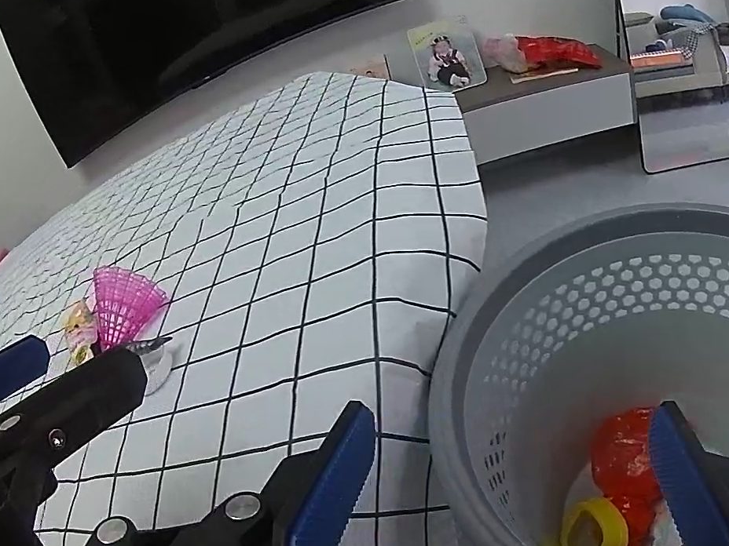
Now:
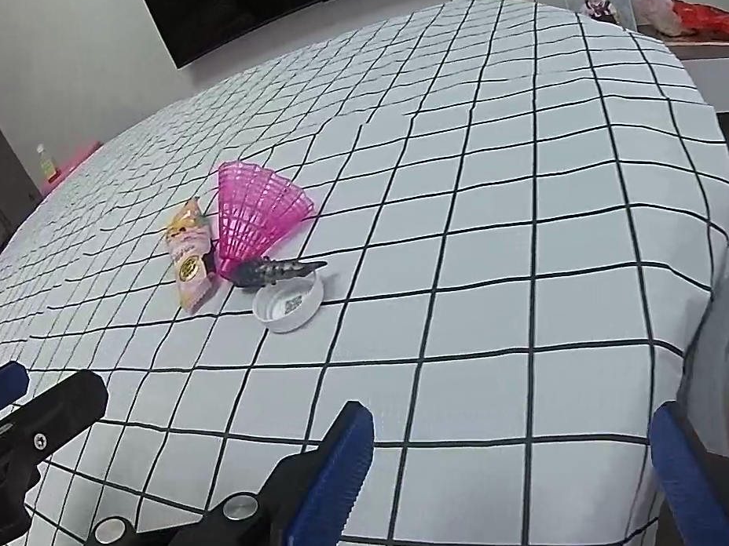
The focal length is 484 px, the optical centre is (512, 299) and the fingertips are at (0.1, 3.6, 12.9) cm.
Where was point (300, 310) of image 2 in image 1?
[156, 376]
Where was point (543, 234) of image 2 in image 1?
[313, 291]
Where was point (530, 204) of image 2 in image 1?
[309, 268]
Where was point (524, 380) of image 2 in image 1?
[290, 401]
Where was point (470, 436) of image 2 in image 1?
[256, 445]
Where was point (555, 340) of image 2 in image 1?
[311, 369]
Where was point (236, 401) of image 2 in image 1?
[120, 449]
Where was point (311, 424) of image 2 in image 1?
[165, 456]
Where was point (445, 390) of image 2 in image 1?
[242, 417]
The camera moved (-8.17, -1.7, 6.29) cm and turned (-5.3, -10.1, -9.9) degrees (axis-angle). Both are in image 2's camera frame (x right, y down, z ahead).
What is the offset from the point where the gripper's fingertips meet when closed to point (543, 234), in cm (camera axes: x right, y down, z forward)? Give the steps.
In image 1: (313, 291)
Lens distortion: too large to triangulate
Depth ~ 23.2 cm
Right of the camera = (x - centre x) * depth / focal length = (543 - 512) * 23.2 / 484 = 1.5 cm
Down from the camera = (y - centre y) * depth / focal length = (234 - 299) * 23.2 / 484 = -3.1 cm
Offset = (right, down, depth) - fingertips = (1.5, -3.1, 23.2) - (0.1, 3.6, 12.9) = (1.4, -6.7, 10.3) cm
Between the fingers? no
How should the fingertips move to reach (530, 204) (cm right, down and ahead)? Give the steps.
In image 1: (309, 268)
Lens distortion: too large to triangulate
Depth ~ 25.0 cm
Right of the camera = (x - centre x) * depth / focal length = (530 - 512) * 25.0 / 484 = 0.9 cm
Down from the camera = (y - centre y) * depth / focal length = (204 - 299) * 25.0 / 484 = -4.9 cm
Offset = (right, down, depth) - fingertips = (0.9, -4.9, 25.0) - (0.1, 3.6, 12.9) = (0.8, -8.5, 12.1) cm
Between the fingers? no
